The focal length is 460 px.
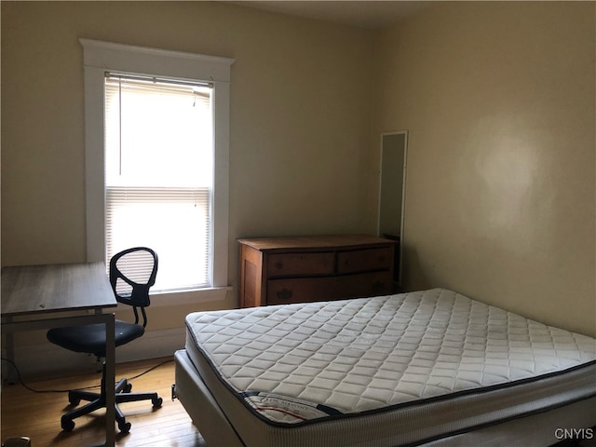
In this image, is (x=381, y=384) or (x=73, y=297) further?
(x=73, y=297)

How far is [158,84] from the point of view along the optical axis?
3303mm

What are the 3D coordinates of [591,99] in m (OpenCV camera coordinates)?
(1.53, -0.65, 2.41)

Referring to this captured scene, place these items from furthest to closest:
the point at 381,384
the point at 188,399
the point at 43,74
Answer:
1. the point at 43,74
2. the point at 188,399
3. the point at 381,384

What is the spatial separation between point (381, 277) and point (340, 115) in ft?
4.66

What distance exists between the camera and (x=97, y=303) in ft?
7.04

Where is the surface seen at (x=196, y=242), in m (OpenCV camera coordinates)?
(-0.78, 0.15, 3.54)

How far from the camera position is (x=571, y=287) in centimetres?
254

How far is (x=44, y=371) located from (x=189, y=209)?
1.46 metres

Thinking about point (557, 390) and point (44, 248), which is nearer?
point (557, 390)

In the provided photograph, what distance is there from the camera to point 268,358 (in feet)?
6.66

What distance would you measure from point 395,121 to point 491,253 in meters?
1.40

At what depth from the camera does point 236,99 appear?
3555 mm

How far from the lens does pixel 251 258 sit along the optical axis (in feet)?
11.1

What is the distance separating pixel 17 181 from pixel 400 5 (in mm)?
2951

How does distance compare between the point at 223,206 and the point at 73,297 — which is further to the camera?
the point at 223,206

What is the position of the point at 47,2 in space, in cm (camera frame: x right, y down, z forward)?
(-160, -141, 296)

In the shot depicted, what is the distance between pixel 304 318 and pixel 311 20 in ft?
8.16

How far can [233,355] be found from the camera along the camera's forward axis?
2.05 metres

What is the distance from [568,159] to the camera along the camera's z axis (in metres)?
2.53

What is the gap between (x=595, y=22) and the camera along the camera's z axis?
2.38m

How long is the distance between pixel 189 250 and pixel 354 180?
156 centimetres

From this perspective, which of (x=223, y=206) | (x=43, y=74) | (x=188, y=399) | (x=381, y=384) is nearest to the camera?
(x=381, y=384)
